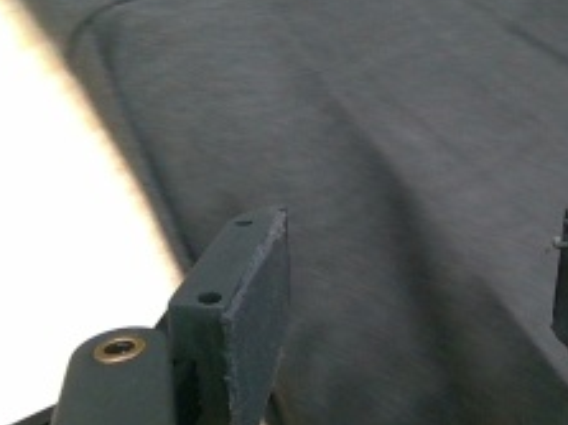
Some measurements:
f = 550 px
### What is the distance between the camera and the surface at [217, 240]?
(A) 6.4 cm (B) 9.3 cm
B

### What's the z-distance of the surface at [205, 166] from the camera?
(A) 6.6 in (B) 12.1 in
A

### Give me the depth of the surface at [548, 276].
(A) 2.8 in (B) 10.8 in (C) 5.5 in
C

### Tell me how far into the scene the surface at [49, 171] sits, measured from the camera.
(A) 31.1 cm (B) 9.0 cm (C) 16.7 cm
C

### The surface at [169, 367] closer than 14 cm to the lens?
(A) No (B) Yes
B

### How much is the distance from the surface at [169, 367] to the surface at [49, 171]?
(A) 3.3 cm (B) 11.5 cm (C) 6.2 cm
B

